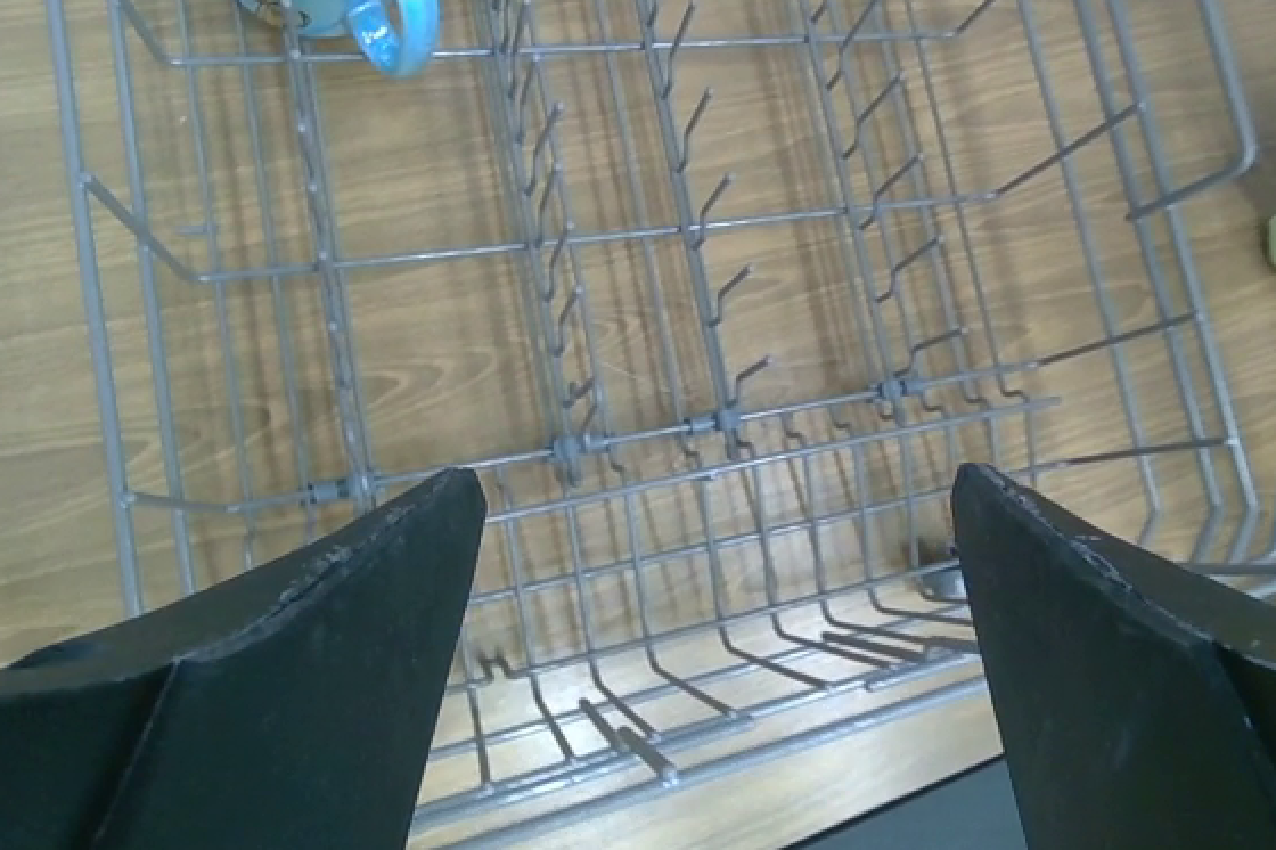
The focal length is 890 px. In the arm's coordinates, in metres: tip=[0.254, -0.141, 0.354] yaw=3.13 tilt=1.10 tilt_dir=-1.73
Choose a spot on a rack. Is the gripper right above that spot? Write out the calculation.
Rack: pixel (557, 440)
Going straight down, the gripper lands at: (545, 536)
Offset right in the image ~ 0.003 m
Offset up in the image ~ 0.048 m
Image right, in the arm's axes = (cos(yaw), sin(yaw)) = (cos(3.13), sin(3.13)) = (-1.000, 0.012)
Image up, in the arm's axes = (-sin(yaw), cos(yaw)) = (-0.012, -1.000)
Move = offset right * image right + offset up * image up = 0.003 * (-1.000, 0.012) + 0.048 * (-0.012, -1.000) = (-0.004, -0.048) m
Goal = tip + move = (0.254, -0.141) + (-0.004, -0.048) = (0.250, -0.189) m
Distance to move = sqrt((-0.004)**2 + (-0.048)**2) = 0.048 m
Lined up (within 0.02 m)? 0.048 >= 0.02, so no
